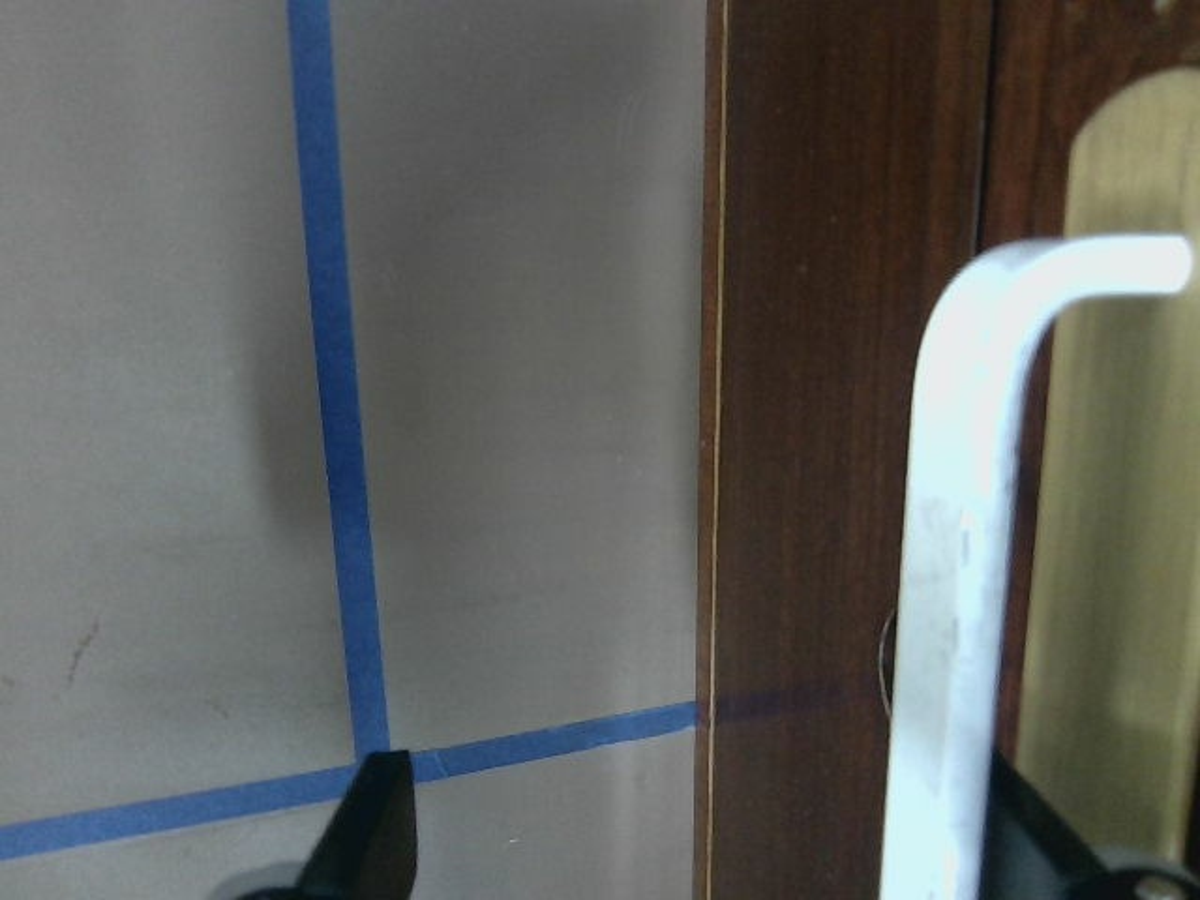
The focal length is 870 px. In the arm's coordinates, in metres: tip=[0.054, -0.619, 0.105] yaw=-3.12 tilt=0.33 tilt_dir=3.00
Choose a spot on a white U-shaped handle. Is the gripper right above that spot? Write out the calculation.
White U-shaped handle: at (989, 319)
Where the gripper would land: (532, 590)
Gap right in the picture: about 0.022 m
Gap up in the picture: about 0.081 m
Picture right, in the arm's axes = (cos(yaw), sin(yaw)) = (cos(-3.12), sin(-3.12)) = (-1.000, -0.022)
Picture up, in the arm's axes = (-sin(yaw), cos(yaw)) = (0.022, -1.000)
Move = gap right * picture right + gap up * picture up = 0.022 * (-1.000, -0.022) + 0.081 * (0.022, -1.000) = (-0.020, -0.081) m
New position = tip + move = (0.054, -0.619) + (-0.020, -0.081) = (0.034, -0.700) m
Length of the move = sqrt((-0.020)^2 + (-0.081)^2) = 0.083 m
Lined up (within 0.02 m)? 0.083 >= 0.02, so no
